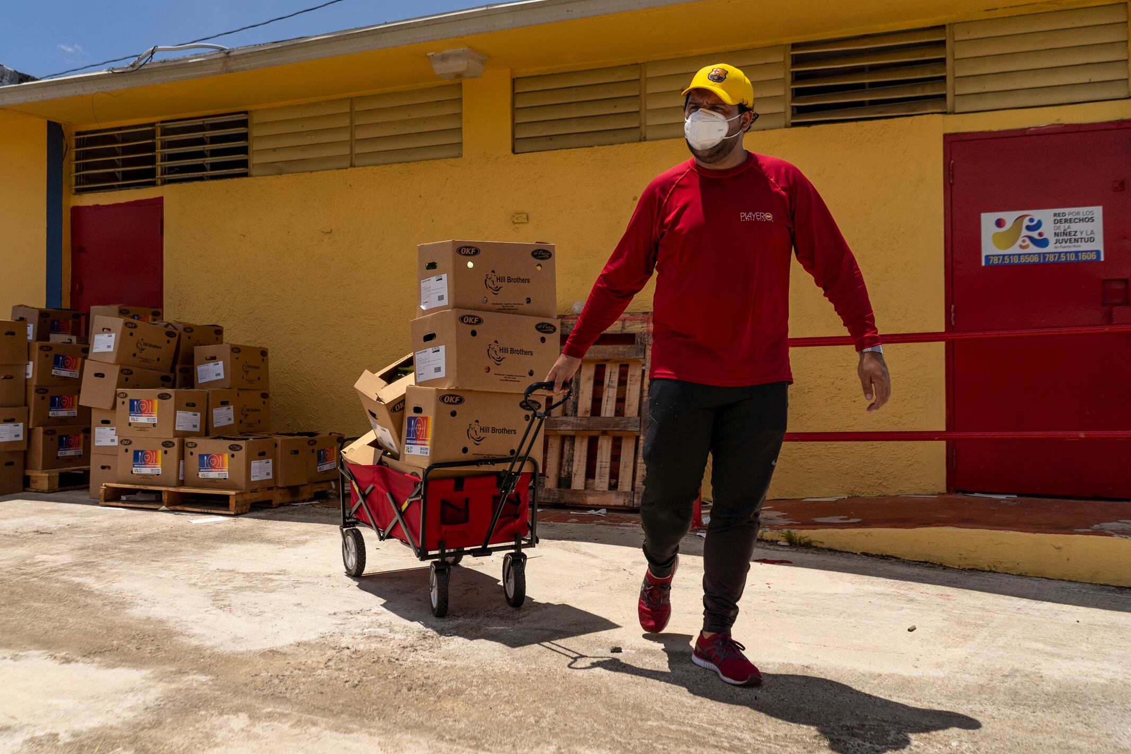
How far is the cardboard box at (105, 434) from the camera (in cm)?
716.0
